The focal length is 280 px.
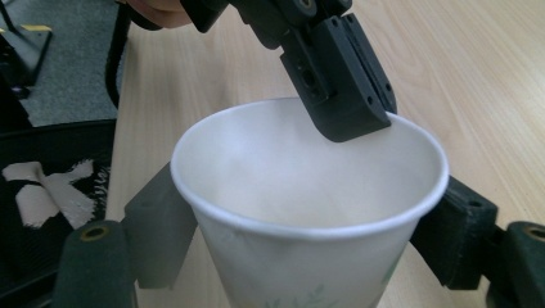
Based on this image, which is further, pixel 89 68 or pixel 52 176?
pixel 89 68

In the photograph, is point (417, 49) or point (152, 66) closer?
point (152, 66)

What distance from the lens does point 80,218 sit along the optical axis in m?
0.222

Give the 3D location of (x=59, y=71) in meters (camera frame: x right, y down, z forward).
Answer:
(-0.887, -0.345, 1.158)

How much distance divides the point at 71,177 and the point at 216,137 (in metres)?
0.233

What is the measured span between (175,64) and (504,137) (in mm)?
275

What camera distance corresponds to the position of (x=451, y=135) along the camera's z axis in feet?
0.715

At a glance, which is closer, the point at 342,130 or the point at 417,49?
the point at 342,130

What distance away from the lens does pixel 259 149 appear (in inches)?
3.76

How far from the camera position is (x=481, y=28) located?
0.973ft

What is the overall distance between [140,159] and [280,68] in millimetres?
136

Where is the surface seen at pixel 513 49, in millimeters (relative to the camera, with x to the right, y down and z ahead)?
(245, -106, 282)

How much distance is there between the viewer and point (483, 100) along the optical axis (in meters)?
0.241

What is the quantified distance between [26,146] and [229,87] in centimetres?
25.0

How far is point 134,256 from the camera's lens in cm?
6.2

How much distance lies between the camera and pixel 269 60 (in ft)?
0.812

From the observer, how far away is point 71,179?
0.247 metres
